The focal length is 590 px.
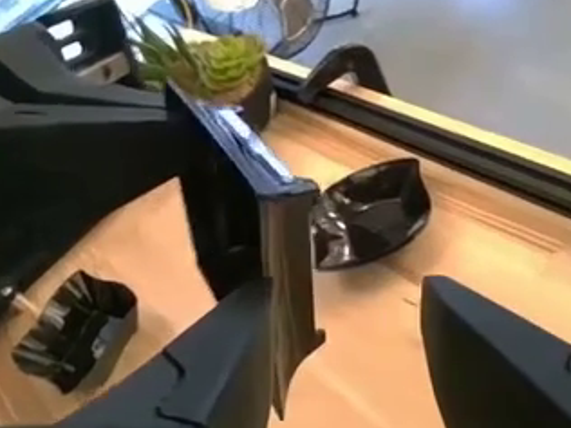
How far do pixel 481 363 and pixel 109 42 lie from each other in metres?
0.202

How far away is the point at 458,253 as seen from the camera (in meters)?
0.398

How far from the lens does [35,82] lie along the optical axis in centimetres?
16.7

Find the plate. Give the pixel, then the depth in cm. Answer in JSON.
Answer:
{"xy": [252, 206], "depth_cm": 11.8}

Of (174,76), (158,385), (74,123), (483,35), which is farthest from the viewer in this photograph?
(483,35)

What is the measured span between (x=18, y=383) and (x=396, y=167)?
35.2 centimetres

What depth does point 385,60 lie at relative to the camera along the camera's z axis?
198.1cm

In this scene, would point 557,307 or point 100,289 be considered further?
point 100,289

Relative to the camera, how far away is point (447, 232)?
412 mm

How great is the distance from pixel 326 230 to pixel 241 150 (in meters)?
0.302

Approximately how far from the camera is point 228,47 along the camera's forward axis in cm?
53.5

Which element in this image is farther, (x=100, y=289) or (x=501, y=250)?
(x=100, y=289)

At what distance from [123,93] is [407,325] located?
273 mm

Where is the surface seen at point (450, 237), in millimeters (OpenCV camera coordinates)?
(116, 16, 408)

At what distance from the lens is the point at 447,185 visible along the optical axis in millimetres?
436

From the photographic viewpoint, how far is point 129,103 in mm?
153

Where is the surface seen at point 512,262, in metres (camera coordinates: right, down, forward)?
(0.148, 0.032, 0.378)

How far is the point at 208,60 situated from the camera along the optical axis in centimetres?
52.9
